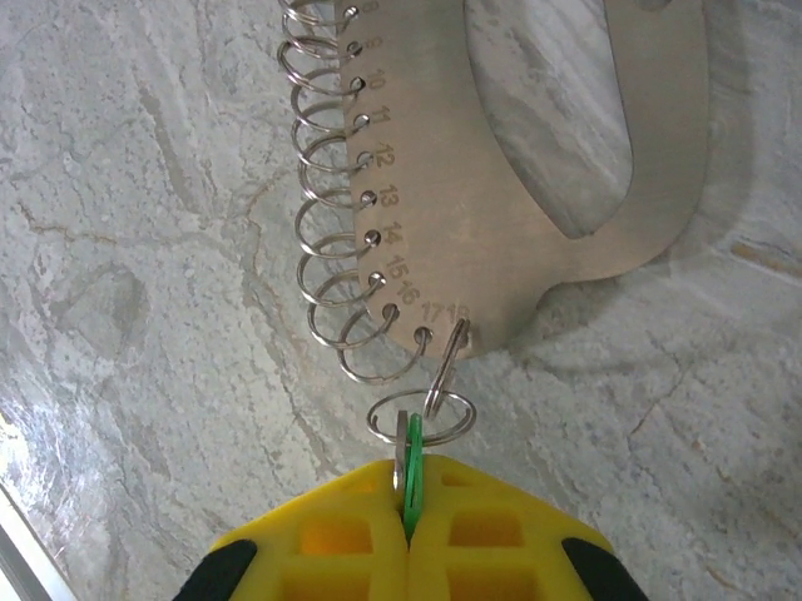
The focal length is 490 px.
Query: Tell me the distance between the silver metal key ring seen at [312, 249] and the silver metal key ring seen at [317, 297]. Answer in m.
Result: Roughly 0.013 m in a straight line.
